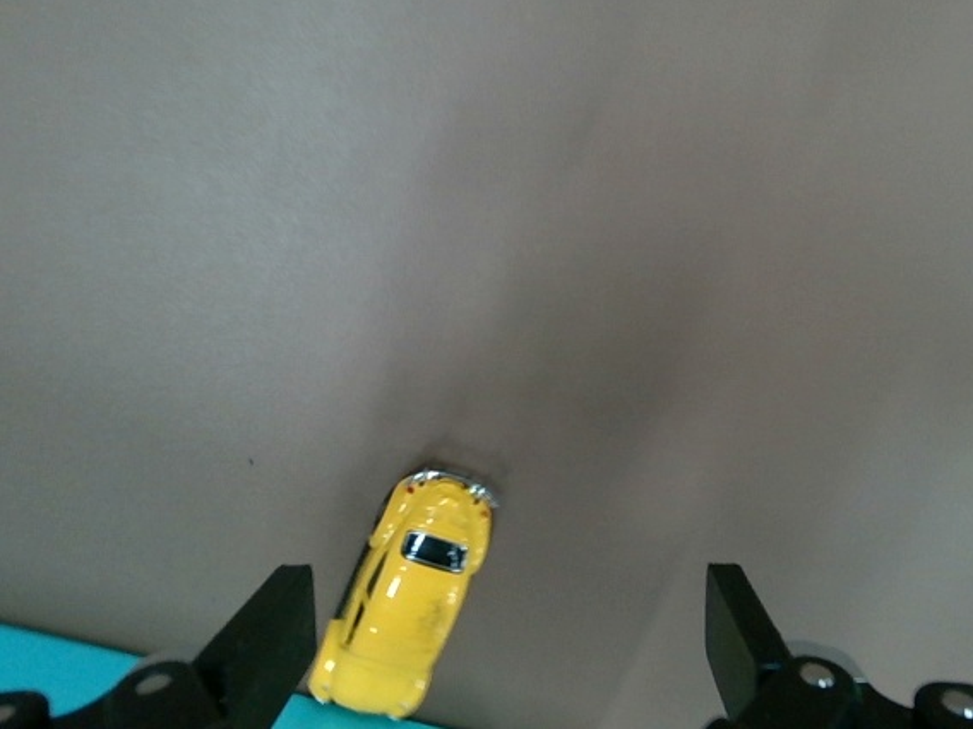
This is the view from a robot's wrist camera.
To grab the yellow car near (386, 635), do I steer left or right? Should be left.
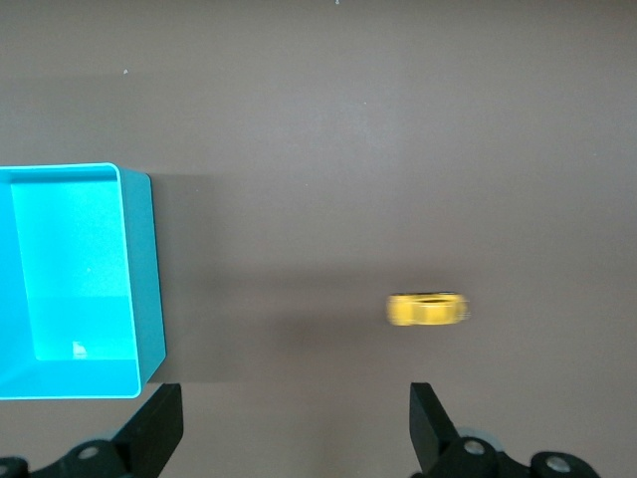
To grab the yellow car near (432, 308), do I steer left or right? Should be right.
